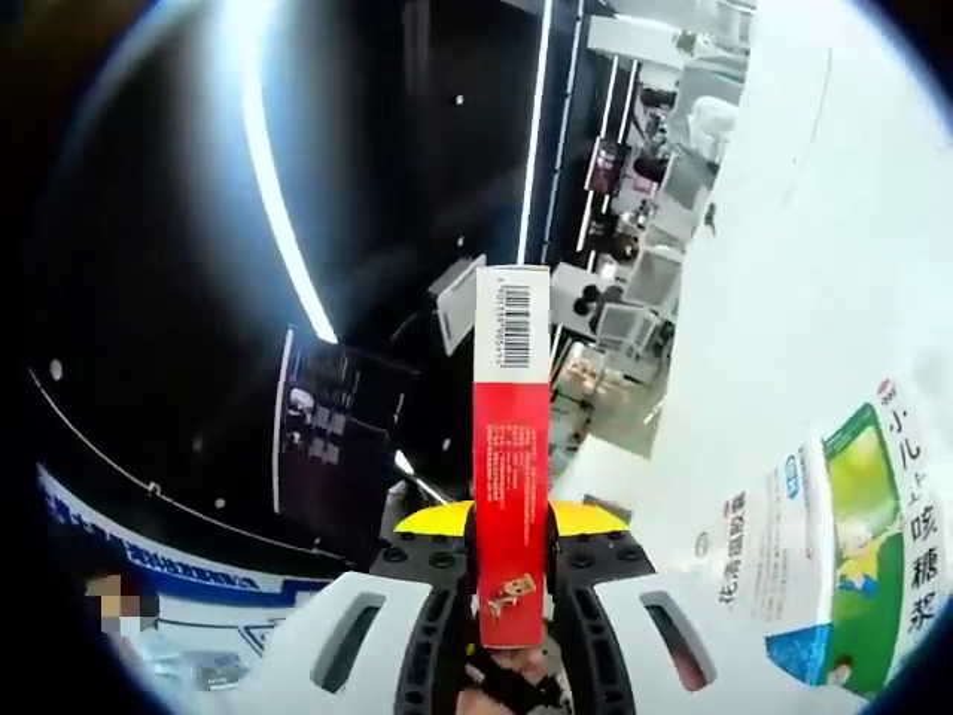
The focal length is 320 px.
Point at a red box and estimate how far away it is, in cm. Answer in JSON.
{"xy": [511, 326], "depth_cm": 10.8}
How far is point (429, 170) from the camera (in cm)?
235.9
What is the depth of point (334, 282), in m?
2.056
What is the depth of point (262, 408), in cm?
170.2
